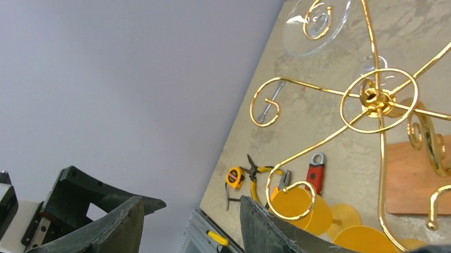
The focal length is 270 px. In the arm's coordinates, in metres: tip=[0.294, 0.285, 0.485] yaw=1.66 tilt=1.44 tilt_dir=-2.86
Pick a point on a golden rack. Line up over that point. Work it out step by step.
Golden rack: at (382, 105)
Spot straight below the gripper: below the picture
Offset right in the picture ~ 0.068 m
Offset up in the picture ~ 0.090 m
Picture right, in the arm's axes = (cos(yaw), sin(yaw)) = (cos(1.66), sin(1.66)) = (-0.089, 0.996)
Picture up, in the arm's axes = (-sin(yaw), cos(yaw)) = (-0.996, -0.089)
Move = offset right * picture right + offset up * picture up = 0.068 * (-0.089, 0.996) + 0.090 * (-0.996, -0.089) = (-0.096, 0.060) m
Target = tip + move = (0.294, 0.285) + (-0.096, 0.060) = (0.198, 0.345) m
Distance to move = sqrt((-0.096)**2 + 0.060**2) = 0.113 m
Already lined up (within 0.02 m)? 0.113 >= 0.02, so no
